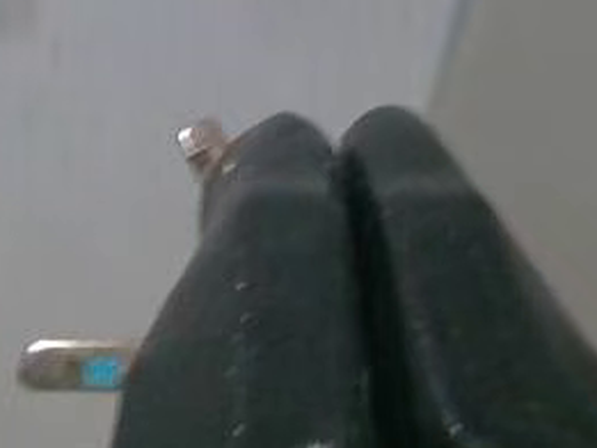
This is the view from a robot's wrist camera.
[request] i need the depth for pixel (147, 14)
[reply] Approximately 24.4 cm.
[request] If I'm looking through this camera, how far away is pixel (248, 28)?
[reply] Approximately 22.5 cm.
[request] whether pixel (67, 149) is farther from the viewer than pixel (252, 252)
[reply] Yep.
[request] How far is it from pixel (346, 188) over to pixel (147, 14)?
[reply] Approximately 17.5 cm.
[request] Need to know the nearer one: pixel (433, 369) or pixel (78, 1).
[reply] Pixel (433, 369).
